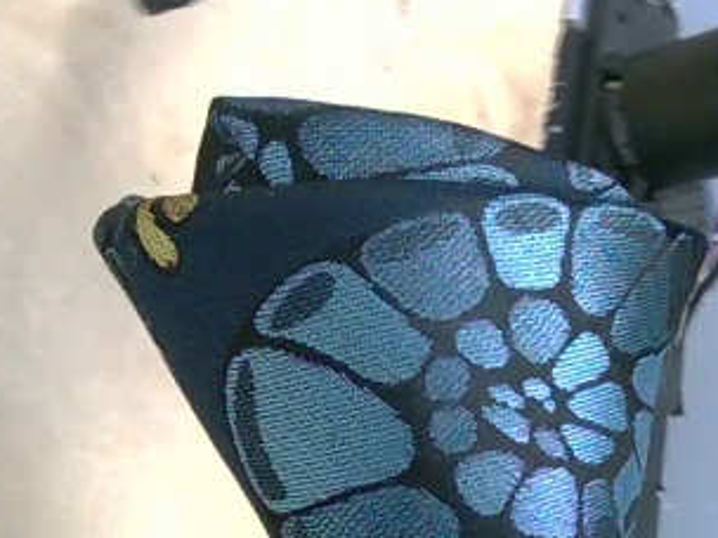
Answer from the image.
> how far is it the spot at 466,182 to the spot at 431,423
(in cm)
Around 2.2 centimetres.
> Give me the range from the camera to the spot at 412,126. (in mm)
Around 96 millimetres.
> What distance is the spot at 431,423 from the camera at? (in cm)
Around 8.7 centimetres.
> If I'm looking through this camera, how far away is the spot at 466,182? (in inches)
Around 3.6 inches.
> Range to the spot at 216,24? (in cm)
Around 29.6 centimetres.
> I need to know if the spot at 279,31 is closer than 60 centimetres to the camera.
Yes.
